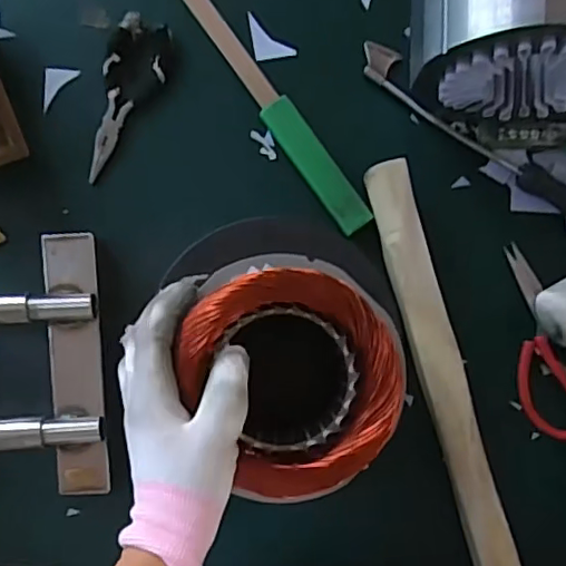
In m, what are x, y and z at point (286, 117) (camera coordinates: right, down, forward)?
(0.004, -0.125, 0.502)

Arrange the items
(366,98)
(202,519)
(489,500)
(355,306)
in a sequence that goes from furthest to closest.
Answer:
(366,98) > (489,500) > (355,306) > (202,519)

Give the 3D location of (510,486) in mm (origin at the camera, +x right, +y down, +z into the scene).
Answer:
(231, 206, 598)

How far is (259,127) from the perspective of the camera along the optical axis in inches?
19.88

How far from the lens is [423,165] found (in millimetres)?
512

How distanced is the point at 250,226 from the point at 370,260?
9.9cm

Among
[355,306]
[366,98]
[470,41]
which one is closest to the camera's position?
[355,306]

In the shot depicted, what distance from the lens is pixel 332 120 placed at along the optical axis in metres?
0.500

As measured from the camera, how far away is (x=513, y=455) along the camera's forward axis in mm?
600

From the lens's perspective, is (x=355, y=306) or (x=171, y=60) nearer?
(x=355, y=306)

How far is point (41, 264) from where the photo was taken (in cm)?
47.7

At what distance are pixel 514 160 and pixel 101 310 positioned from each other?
0.344 m

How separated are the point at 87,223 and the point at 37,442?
173 millimetres

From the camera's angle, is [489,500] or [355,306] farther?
[489,500]

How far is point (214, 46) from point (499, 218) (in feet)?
0.856

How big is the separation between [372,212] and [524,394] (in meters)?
0.190

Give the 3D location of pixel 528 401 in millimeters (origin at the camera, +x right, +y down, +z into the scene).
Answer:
(198, 96, 484)

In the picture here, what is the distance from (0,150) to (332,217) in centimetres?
24.9

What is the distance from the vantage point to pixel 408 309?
1.522 feet

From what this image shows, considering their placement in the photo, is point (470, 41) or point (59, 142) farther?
point (59, 142)

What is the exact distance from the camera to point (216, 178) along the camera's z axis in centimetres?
50.4

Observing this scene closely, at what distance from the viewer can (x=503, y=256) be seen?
50.5 cm

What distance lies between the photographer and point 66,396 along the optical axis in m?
0.463
